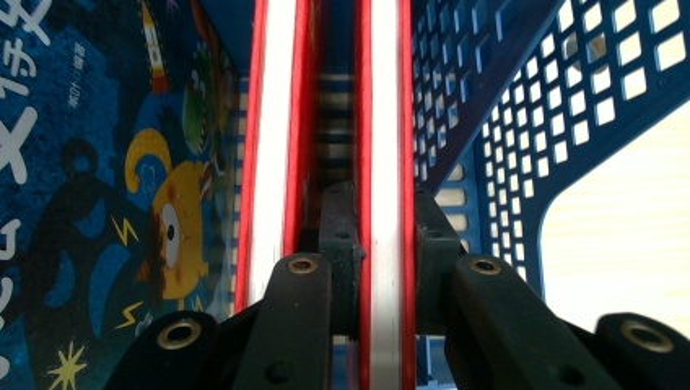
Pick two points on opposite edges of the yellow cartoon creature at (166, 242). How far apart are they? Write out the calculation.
True size ≈ 8.2 cm
Edge pixels: (166, 143), (166, 298)
Size in the image = 298 - 143 = 155 px
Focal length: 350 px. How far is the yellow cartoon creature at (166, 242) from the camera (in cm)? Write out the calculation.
Distance = focal length × true size / size in the image = 350 × 8.2 / 155 = 18.5 cm
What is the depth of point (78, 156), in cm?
12.0
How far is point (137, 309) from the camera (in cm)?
15.8
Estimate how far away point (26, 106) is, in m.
0.100
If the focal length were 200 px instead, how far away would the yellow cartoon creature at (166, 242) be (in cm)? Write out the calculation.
Distance = focal length × true size / size in the image = 200 × 8.2 / 155 = 10.6 cm
